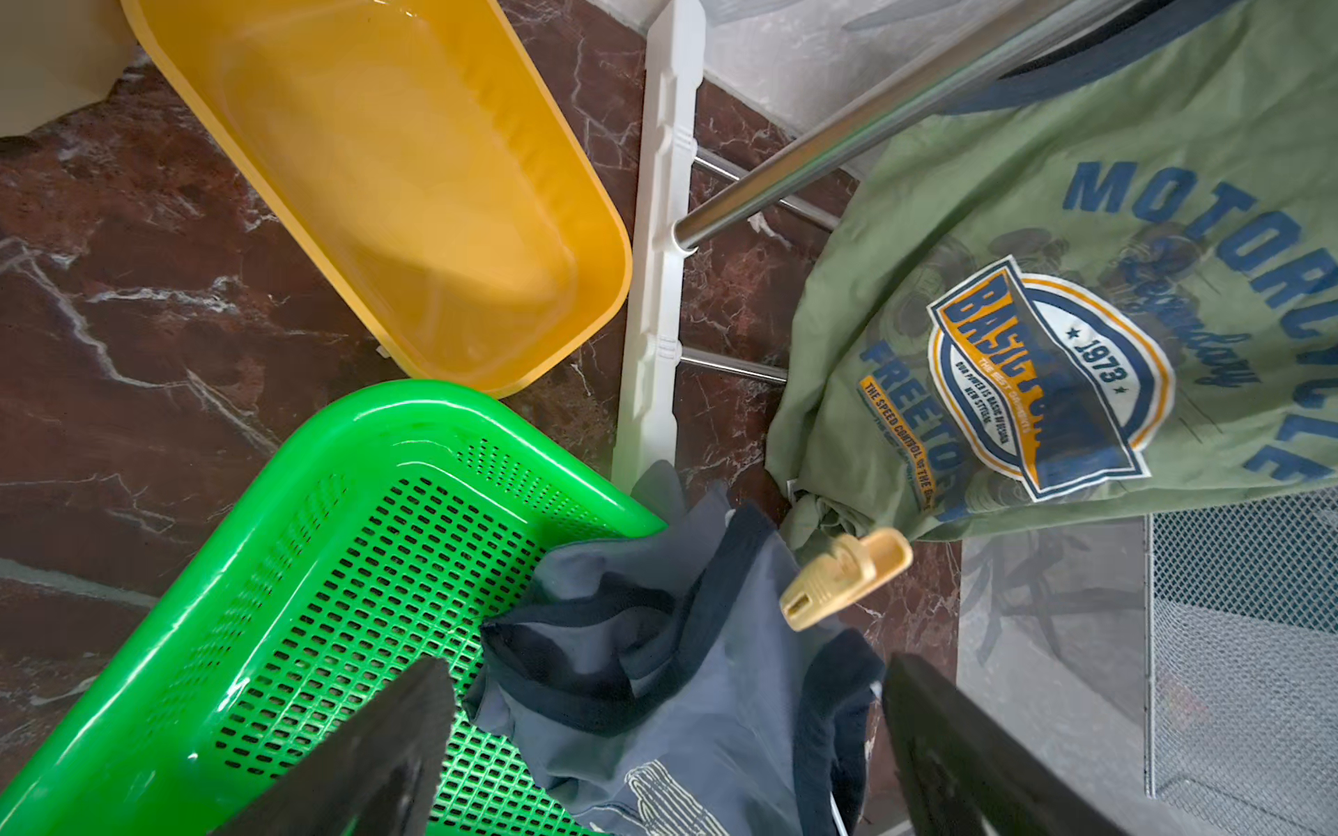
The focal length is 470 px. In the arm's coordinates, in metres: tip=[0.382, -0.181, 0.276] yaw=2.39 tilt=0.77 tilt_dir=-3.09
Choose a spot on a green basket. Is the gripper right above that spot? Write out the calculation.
Green basket: at (387, 535)
Where the gripper would land: (450, 519)
Error right in the image ≈ -0.036 m
Error up in the image ≈ -0.006 m
Image right, in the arm's axes = (cos(yaw), sin(yaw)) = (cos(2.39), sin(2.39)) = (-0.731, 0.683)
Image up, in the arm's axes = (-sin(yaw), cos(yaw)) = (-0.683, -0.731)
Move = error right * image right + error up * image up = -0.036 * (-0.731, 0.683) + (-0.006) * (-0.683, -0.731) = (0.030, -0.020) m
Target = tip + move = (0.382, -0.181) + (0.030, -0.020) = (0.412, -0.201) m
Distance to move = sqrt(0.030^2 + (-0.020)^2) = 0.036 m
Lined up (within 0.02 m)? 0.036 >= 0.02, so no
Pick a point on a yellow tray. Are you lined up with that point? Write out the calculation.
Yellow tray: at (383, 114)
Where the gripper would land: (450, 519)
Error right in the image ≈ -0.044 m
Error up in the image ≈ 0.241 m
Image right, in the arm's axes = (cos(yaw), sin(yaw)) = (cos(2.39), sin(2.39)) = (-0.731, 0.683)
Image up, in the arm's axes = (-sin(yaw), cos(yaw)) = (-0.683, -0.731)
Move = error right * image right + error up * image up = -0.044 * (-0.731, 0.683) + 0.241 * (-0.683, -0.731) = (-0.132, -0.206) m
Target = tip + move = (0.382, -0.181) + (-0.132, -0.206) = (0.250, -0.387) m
Distance to move = sqrt((-0.132)^2 + (-0.206)^2) = 0.245 m
Lined up (within 0.02 m)? 0.245 >= 0.02, so no
